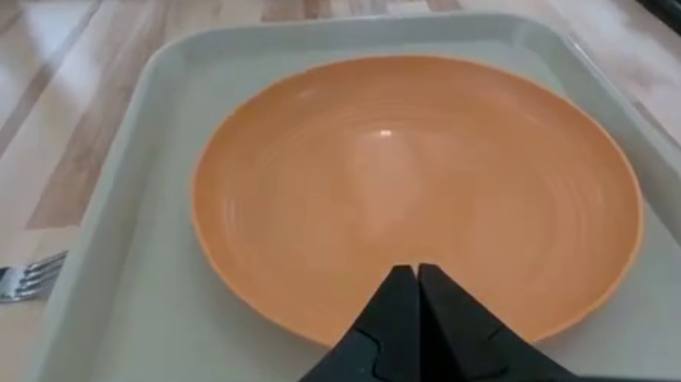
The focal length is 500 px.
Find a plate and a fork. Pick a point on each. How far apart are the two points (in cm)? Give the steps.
Plate: pixel (396, 159), depth ≈ 33.4 cm
Fork: pixel (11, 284), depth ≈ 27.4 cm
Difference across the image ≈ 23.2 cm
Depth difference = 33.4 − 27.4 = 6.0 cm
Straight-line distance = √(difference across the image² + depth difference²) = √(23.2² + 6.0²) = 24.0 cm
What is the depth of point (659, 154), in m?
0.311
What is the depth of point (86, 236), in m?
0.272
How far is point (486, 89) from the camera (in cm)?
34.9
